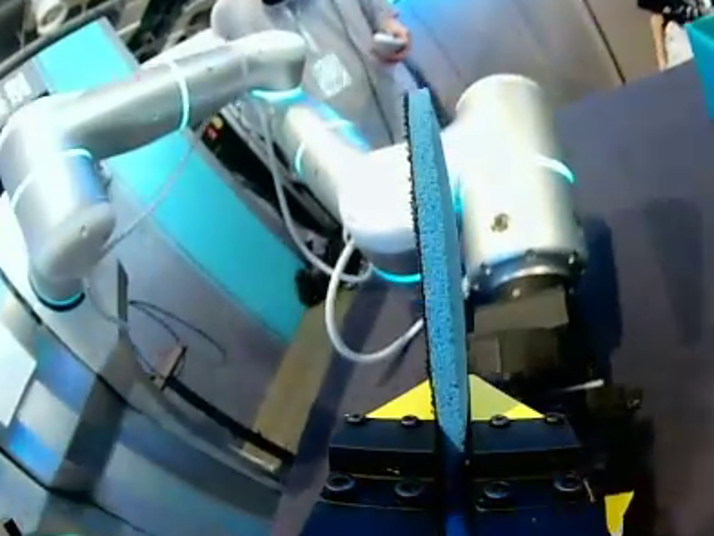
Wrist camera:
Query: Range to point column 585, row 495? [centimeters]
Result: ~5.9 centimeters
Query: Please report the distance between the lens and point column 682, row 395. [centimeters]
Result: ~20.2 centimeters
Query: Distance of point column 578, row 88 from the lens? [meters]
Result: ~1.468 meters
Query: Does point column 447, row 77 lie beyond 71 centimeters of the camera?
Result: yes
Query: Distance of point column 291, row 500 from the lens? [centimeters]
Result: ~45.0 centimeters
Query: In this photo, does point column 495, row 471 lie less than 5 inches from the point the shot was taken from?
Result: yes
